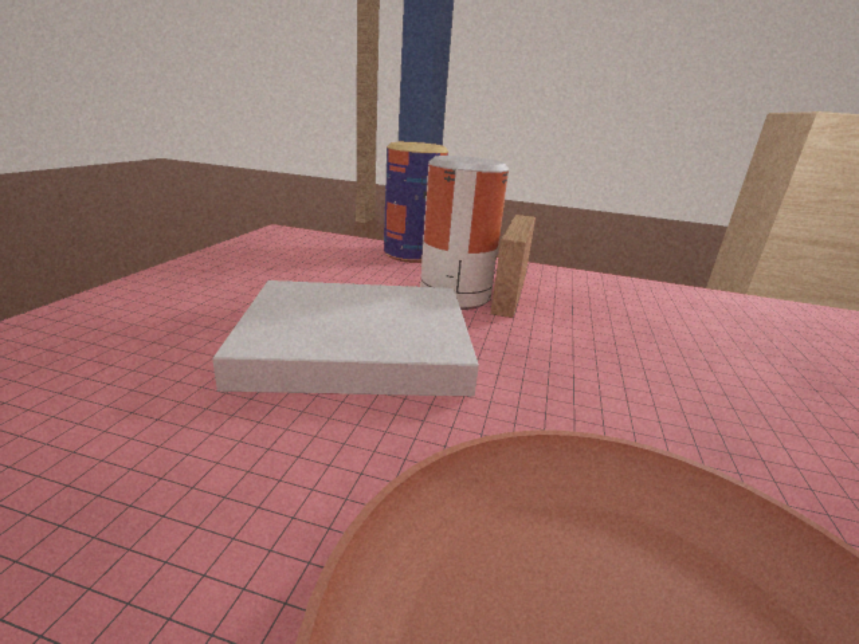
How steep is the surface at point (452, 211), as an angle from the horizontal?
Roughly 90 degrees.
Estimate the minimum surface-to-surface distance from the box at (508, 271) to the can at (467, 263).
Roughly 4 mm.
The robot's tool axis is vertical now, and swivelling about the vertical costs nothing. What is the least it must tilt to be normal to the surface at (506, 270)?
Roughly 90 degrees.
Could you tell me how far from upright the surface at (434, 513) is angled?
Roughly 60 degrees.
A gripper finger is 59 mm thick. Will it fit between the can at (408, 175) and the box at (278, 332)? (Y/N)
Y.
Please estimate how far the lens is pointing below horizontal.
Roughly 25 degrees.
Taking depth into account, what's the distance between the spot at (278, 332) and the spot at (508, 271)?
Roughly 189 mm.
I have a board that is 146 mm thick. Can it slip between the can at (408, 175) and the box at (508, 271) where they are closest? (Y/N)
N.
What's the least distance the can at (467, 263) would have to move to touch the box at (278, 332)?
Roughly 4 mm.
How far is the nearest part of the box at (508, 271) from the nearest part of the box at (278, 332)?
Roughly 34 mm.
